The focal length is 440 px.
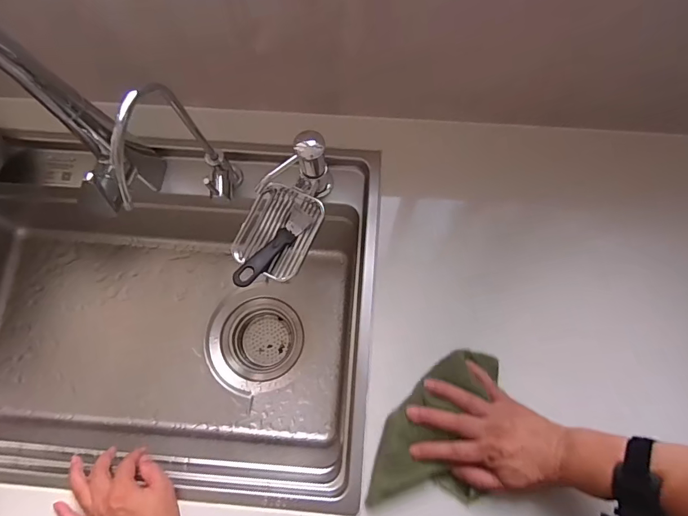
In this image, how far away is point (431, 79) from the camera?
0.64m

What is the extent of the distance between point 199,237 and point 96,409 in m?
0.33

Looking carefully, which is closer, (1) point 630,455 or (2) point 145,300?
(1) point 630,455

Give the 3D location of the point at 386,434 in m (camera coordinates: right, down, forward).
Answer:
(0.049, 0.202, 0.500)

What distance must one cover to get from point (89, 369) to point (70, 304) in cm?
12.2

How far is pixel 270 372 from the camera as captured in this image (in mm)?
749

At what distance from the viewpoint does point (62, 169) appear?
63.6 cm

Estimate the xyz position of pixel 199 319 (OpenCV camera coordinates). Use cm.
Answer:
(-25.4, 10.8, 76.5)

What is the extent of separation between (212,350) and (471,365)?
446 millimetres

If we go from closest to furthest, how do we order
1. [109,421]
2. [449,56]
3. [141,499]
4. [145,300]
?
[141,499], [449,56], [109,421], [145,300]

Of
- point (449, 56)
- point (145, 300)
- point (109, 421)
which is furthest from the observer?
point (145, 300)

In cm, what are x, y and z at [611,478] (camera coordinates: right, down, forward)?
(25.4, 20.9, 41.3)

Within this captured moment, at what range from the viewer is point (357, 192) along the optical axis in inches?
24.74

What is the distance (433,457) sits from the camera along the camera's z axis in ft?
1.59

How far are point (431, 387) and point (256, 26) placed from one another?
0.55 meters

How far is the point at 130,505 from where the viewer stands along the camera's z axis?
0.47 meters

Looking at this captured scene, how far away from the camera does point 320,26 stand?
63.5 cm

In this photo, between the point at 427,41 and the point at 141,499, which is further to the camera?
the point at 427,41

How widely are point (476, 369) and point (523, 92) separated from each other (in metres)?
0.39

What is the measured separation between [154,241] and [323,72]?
42.6cm

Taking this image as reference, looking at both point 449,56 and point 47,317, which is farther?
point 47,317

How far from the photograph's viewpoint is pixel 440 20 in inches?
23.45

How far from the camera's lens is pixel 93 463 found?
520mm
